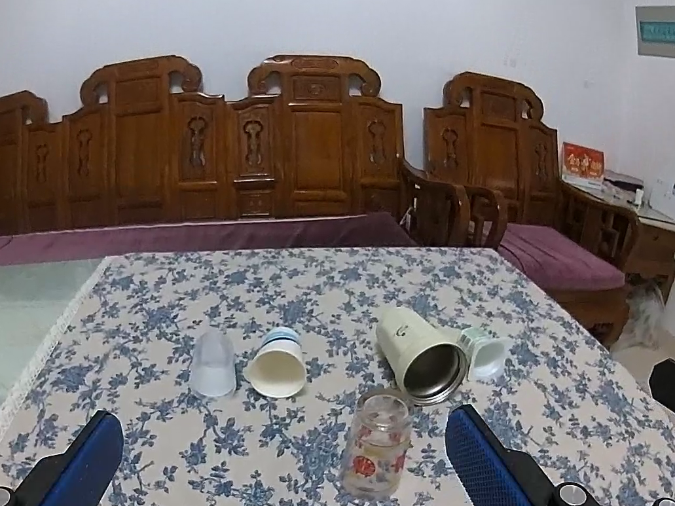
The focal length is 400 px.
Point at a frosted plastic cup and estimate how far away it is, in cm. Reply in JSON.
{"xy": [211, 378], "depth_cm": 48.6}
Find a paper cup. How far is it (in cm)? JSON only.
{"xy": [277, 372], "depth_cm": 49.8}
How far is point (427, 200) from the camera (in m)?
1.245
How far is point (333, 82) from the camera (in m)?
1.427
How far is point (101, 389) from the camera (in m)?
0.501
